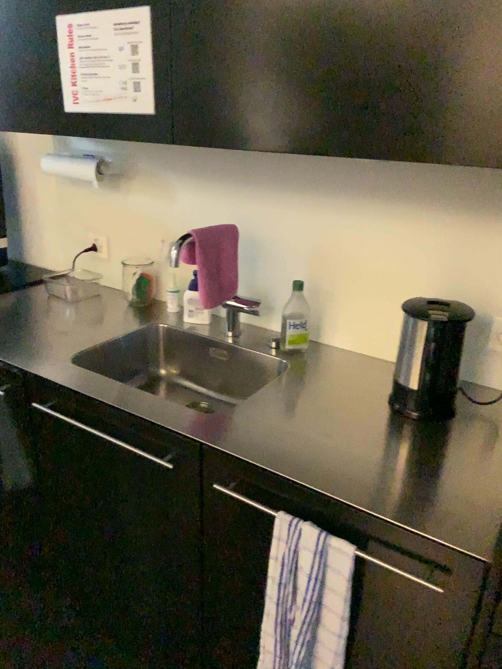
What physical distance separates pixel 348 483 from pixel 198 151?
1.08 m

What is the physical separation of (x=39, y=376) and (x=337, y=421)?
73cm

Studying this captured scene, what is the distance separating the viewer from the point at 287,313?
4.98ft

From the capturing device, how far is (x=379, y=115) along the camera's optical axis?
0.98 m

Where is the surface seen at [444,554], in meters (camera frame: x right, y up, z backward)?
(0.31, -0.36, -0.88)

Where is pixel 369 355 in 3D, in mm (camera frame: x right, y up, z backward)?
(327, -78, -1534)

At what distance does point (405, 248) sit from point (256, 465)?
680 millimetres

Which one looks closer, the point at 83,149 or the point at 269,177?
the point at 269,177

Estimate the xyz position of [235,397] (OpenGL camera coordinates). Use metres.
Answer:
(-0.04, -0.20, -1.57)

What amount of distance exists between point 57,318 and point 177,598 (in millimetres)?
878

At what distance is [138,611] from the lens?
145 centimetres

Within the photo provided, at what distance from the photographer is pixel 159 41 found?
1.19 meters

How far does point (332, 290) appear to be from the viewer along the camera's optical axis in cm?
153

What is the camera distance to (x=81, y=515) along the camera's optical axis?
1.46 meters

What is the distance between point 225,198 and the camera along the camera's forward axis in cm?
164

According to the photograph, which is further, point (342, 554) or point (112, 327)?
point (112, 327)

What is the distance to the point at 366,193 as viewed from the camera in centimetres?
140

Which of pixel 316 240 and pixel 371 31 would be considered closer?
pixel 371 31

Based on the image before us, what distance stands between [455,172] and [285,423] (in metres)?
0.68

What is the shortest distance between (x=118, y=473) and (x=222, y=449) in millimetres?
357

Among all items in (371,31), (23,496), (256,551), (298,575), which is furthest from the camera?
(23,496)

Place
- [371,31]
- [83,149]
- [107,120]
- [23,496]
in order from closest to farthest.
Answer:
[371,31] < [107,120] < [23,496] < [83,149]

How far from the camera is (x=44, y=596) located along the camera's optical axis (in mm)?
1721
